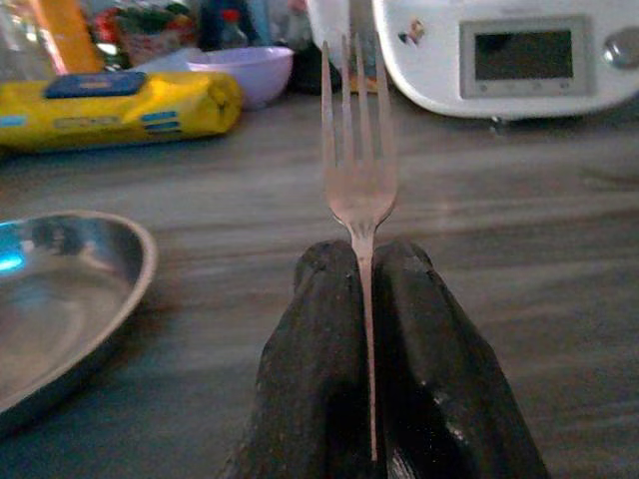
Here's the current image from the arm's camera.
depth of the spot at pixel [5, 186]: 36.0 centimetres.
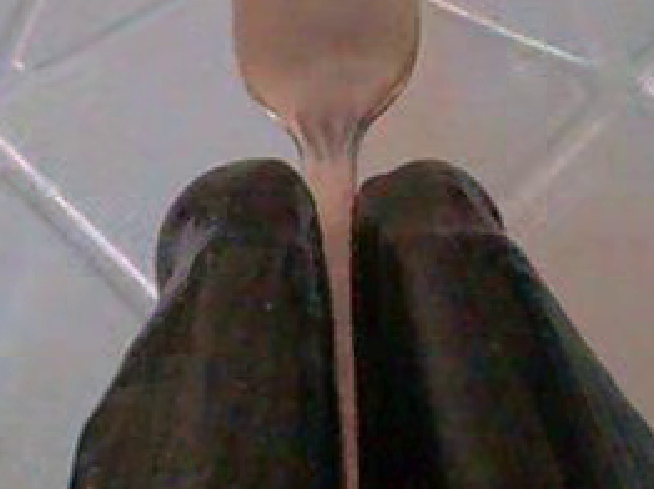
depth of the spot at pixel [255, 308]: 7.1 centimetres.
